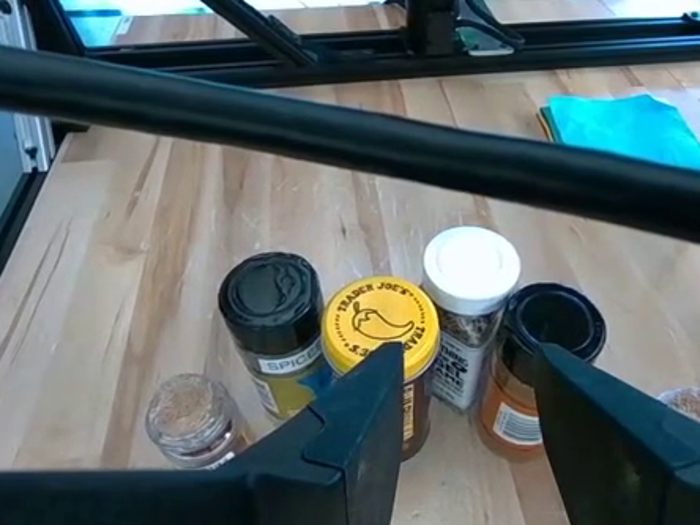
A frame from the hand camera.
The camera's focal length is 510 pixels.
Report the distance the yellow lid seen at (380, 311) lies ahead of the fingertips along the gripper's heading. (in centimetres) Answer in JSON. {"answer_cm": 10.0}
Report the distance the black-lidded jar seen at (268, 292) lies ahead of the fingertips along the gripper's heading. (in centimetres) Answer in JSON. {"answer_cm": 10.9}
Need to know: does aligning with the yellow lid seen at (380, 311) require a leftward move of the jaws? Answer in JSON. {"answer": true}
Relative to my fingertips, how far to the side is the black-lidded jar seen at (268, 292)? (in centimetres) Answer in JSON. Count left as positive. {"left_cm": 7.8}
